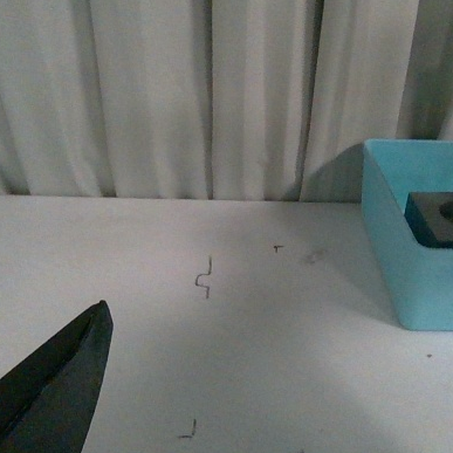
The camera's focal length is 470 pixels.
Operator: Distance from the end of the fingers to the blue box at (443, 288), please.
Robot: 35 cm.
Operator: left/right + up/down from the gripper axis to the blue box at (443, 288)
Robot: Right: 16 cm, then down: 19 cm.
